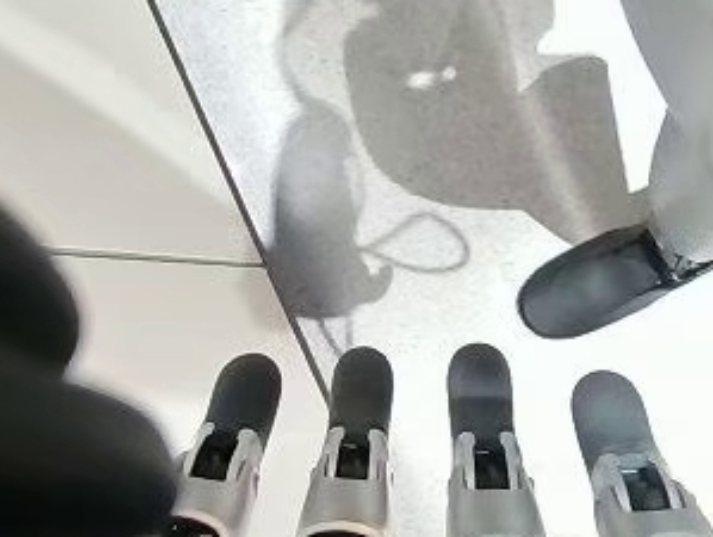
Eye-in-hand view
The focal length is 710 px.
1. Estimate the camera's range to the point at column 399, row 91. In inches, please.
22.8 inches.
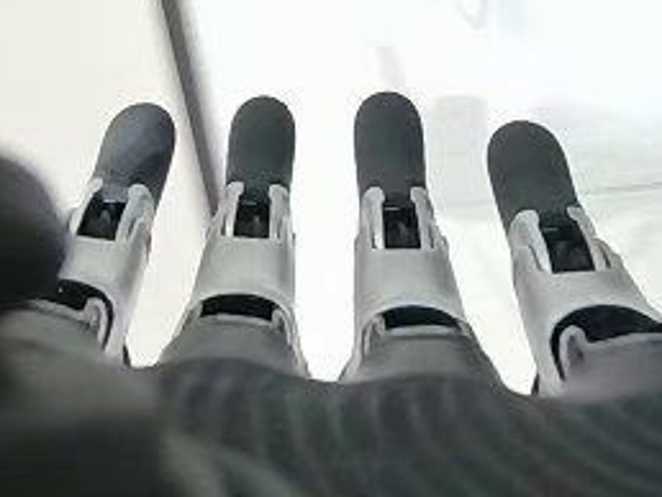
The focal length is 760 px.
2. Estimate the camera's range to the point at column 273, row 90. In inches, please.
24.0 inches.
